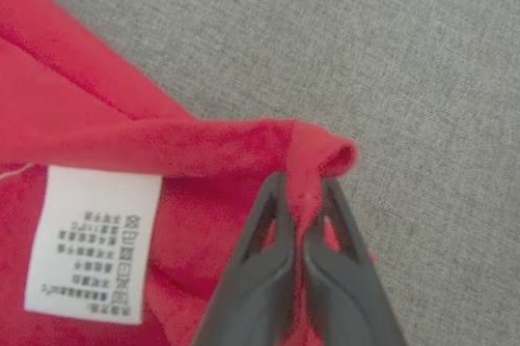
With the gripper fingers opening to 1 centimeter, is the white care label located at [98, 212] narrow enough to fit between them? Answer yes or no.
No.

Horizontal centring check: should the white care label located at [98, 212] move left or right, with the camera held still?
right

